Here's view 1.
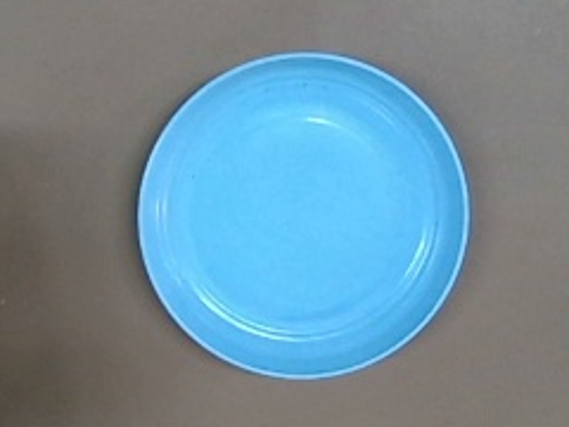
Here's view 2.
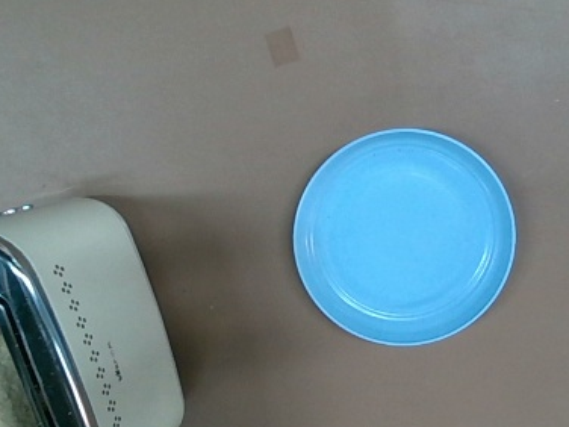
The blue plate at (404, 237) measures 7.9 inches across.
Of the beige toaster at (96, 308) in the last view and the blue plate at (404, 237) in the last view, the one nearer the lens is the beige toaster.
